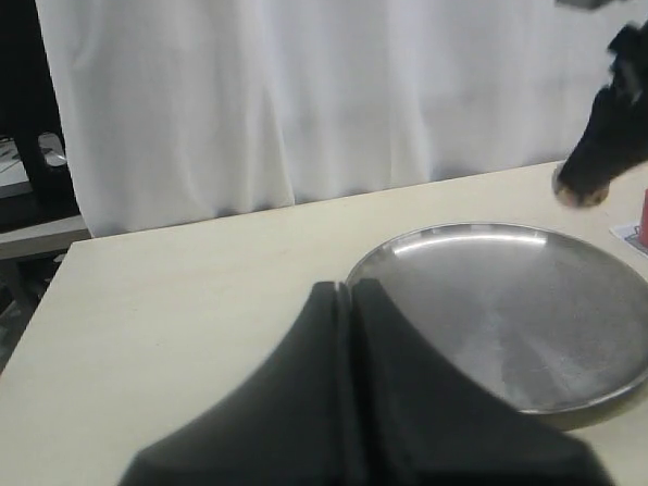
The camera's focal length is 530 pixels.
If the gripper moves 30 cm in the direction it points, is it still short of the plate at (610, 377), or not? No.
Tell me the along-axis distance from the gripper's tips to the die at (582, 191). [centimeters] 24.8 cm.
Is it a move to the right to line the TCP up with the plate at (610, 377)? Yes.
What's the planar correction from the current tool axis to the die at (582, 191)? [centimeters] 16.0 cm right / 5.2 cm down.
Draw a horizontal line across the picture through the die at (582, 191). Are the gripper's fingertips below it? Yes.
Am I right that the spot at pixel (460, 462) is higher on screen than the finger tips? No.
